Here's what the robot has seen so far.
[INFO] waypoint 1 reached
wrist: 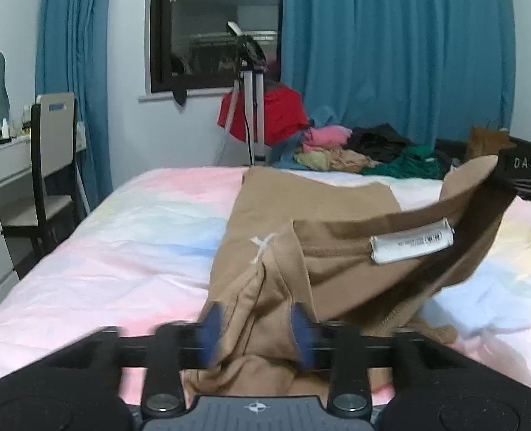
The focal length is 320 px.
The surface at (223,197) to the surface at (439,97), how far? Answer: About 1.72 m
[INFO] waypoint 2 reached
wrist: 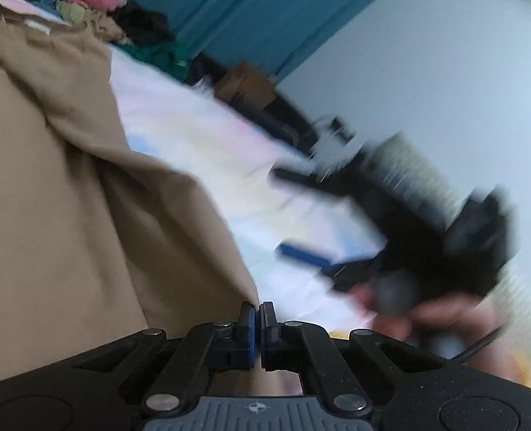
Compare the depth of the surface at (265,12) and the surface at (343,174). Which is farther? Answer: The surface at (265,12)
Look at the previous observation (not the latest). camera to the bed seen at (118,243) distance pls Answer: About 0.44 m
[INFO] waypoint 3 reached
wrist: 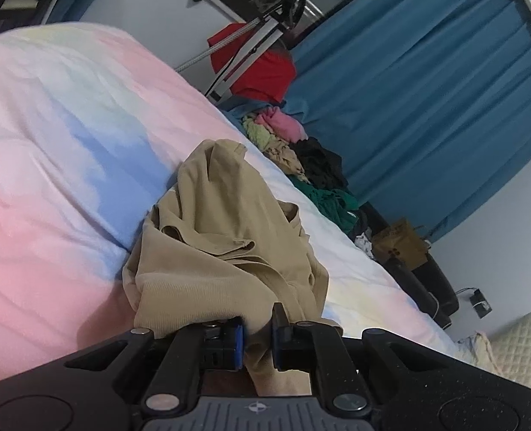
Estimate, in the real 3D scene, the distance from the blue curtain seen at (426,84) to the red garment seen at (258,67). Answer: About 1.02 m
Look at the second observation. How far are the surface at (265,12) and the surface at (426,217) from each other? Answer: About 2.01 m
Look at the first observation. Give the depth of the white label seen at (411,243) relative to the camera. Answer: About 0.21 m
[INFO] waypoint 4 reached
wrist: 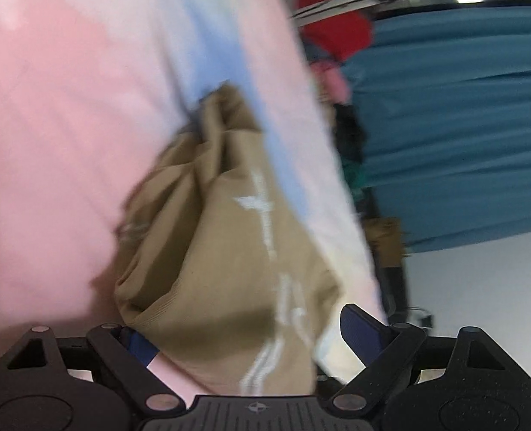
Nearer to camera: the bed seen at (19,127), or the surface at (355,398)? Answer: The surface at (355,398)
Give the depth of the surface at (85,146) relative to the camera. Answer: About 0.13 m
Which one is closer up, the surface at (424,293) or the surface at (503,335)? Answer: The surface at (503,335)
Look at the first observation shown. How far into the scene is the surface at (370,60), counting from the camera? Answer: About 1.64 m
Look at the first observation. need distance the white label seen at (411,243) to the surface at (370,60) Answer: About 1.78 m
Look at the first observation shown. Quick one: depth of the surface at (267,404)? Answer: About 0.06 m
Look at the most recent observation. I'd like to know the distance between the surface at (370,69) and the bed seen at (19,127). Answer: About 1.70 m
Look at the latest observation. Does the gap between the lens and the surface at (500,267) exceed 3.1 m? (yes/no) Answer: No
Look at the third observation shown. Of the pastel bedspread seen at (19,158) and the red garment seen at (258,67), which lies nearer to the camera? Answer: The pastel bedspread
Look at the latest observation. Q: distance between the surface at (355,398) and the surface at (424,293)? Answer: About 2.33 m
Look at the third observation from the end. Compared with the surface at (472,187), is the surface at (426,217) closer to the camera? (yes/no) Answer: Yes
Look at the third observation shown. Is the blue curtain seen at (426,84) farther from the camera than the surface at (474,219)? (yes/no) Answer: No
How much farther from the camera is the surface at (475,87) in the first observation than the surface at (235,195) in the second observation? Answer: 1.20 m
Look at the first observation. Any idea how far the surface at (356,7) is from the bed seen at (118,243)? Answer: About 1.77 m
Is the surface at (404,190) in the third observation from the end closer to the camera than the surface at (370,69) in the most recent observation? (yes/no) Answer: Yes
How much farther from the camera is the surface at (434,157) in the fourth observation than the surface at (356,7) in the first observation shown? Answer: 0.28 m
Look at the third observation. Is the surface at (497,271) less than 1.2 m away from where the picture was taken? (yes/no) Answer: No
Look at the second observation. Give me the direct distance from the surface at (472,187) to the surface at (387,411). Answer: About 1.82 m
